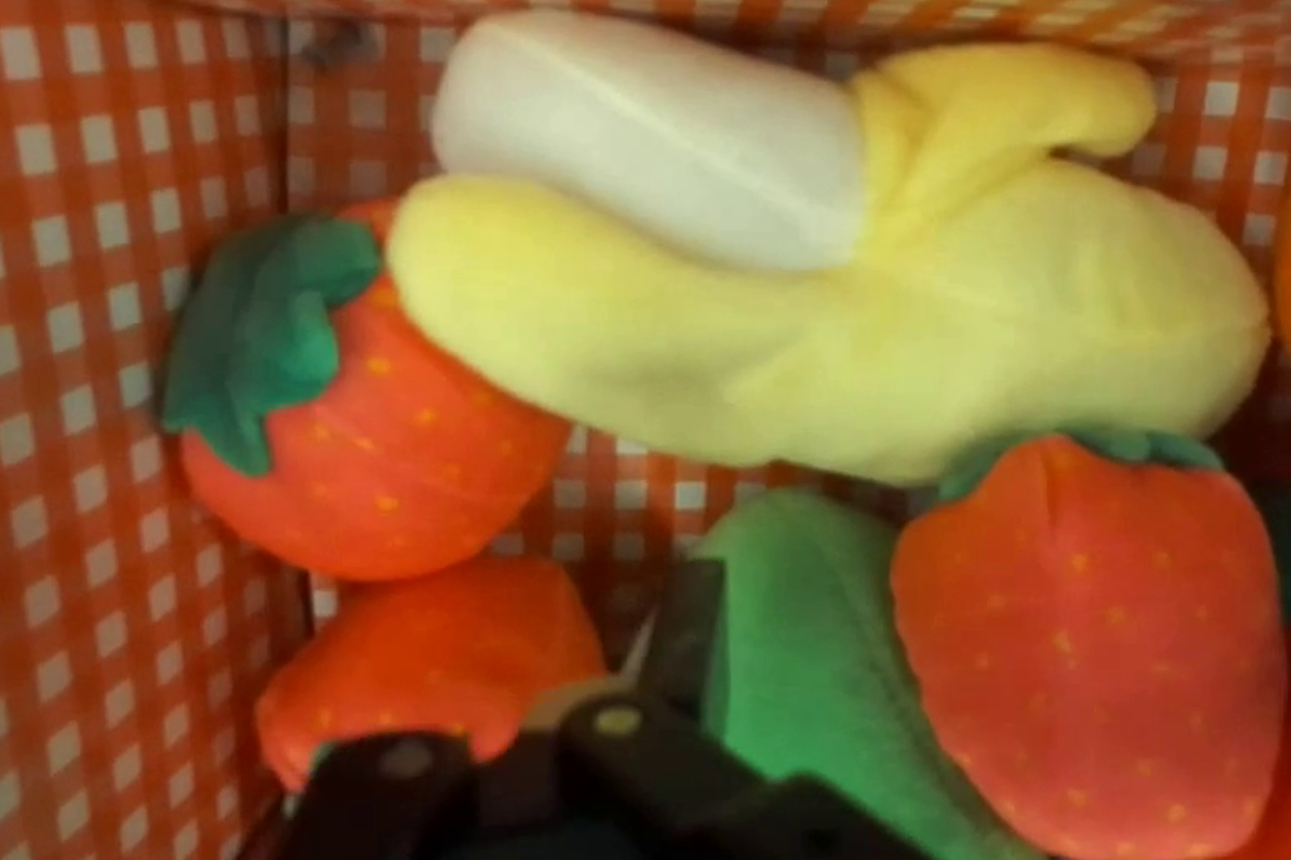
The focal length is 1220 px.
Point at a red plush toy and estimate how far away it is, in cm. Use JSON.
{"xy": [1078, 579], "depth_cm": 14.5}
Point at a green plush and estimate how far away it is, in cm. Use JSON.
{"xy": [811, 695], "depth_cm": 17.2}
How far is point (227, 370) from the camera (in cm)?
15.4
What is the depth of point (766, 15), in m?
0.161
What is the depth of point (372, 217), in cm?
16.1
